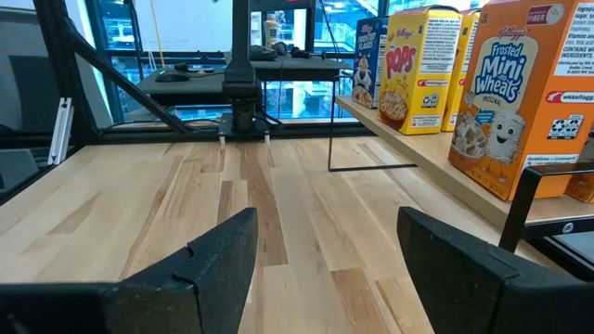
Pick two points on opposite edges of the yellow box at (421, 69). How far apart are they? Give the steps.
True size: about 7.7 cm
Endpoints: (383, 64), (450, 73)
Size in pixels = sqrt((450 - 383)^2 + (73 - 64)^2) = 68 px
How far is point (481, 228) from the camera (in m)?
0.426
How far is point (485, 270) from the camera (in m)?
0.062
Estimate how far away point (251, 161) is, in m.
0.624
